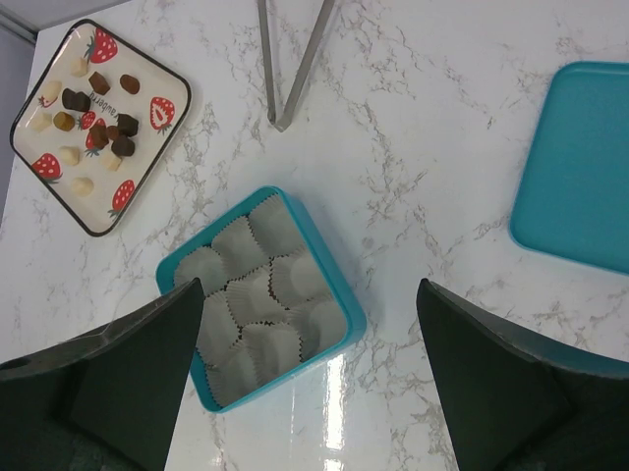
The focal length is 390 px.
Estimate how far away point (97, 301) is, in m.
0.553
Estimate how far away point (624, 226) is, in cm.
32.8
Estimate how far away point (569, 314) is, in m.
0.333
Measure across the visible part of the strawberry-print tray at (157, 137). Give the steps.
True size ≈ 26.8 cm
Edges: (53, 195), (140, 51)
Size in the image = sqrt((140 - 53)^2 + (195 - 51)^2) = 168 px
